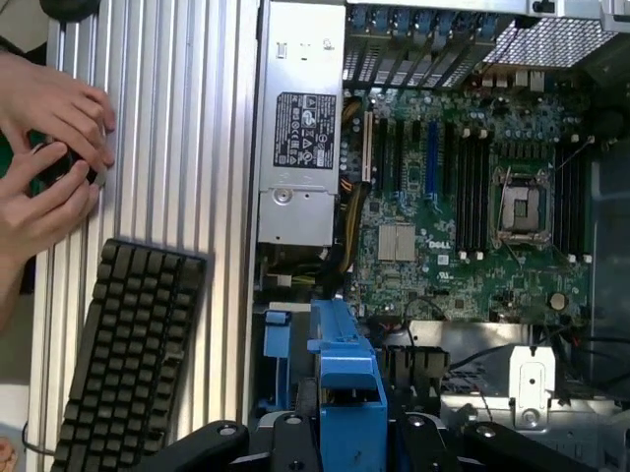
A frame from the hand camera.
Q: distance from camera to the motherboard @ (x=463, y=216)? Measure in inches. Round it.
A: 19 in.
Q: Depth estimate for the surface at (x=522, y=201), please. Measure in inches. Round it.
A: 19 in.
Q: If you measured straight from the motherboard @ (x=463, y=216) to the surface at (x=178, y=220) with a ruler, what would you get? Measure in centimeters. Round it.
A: 35 cm.
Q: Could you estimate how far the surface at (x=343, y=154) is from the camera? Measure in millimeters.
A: 468 mm.
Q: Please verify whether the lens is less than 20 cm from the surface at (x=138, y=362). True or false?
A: False.
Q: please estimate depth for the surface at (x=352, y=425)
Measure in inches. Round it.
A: 4 in.
